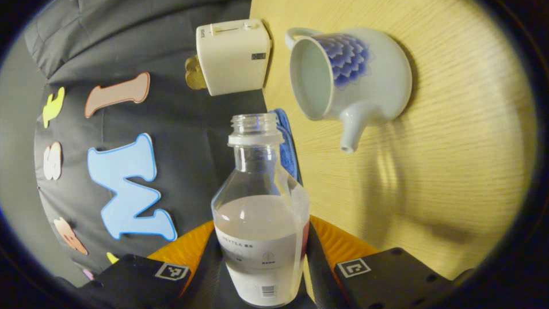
* **closest between point <198, 32> and point <317, 275>:** point <317, 275>
* **point <187, 118>-point <371, 41> closer to camera:** point <371, 41>
* **point <170, 20> depth value (millimetres):** 464
* **point <241, 125> depth (from camera) (millimetres):** 102
* **camera-to-point <137, 64> distance (millimetres):** 494
* **point <170, 20> distance from point <317, 275> (millimetres):** 905
